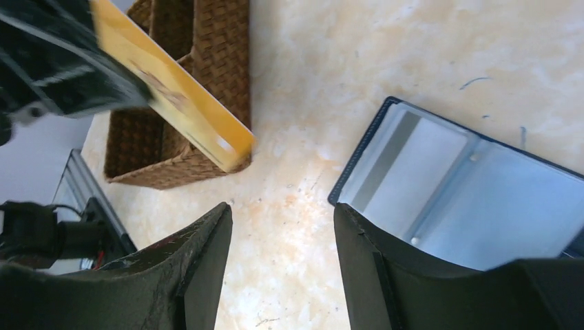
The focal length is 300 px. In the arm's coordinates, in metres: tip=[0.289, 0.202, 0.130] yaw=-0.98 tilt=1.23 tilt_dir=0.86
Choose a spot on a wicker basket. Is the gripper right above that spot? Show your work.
Wicker basket: pixel (169, 166)
Where the gripper would land: (372, 223)
Gap right in the picture ≈ -0.187 m
Gap up in the picture ≈ 0.062 m
Picture right, in the arm's axes = (cos(yaw), sin(yaw)) = (cos(-0.98), sin(-0.98)) = (0.557, -0.830)
Picture up, in the arm's axes = (-sin(yaw), cos(yaw)) = (0.830, 0.557)
Move = gap right × picture right + gap up × picture up = -0.187 × (0.557, -0.830) + 0.062 × (0.830, 0.557) = (-0.053, 0.190) m
New position = tip + move = (0.289, 0.202) + (-0.053, 0.190) = (0.236, 0.392) m
Distance to move = √((-0.053)² + 0.190²) = 0.197 m
Lined up (within 0.02 m)? 0.197 ≥ 0.02, so no
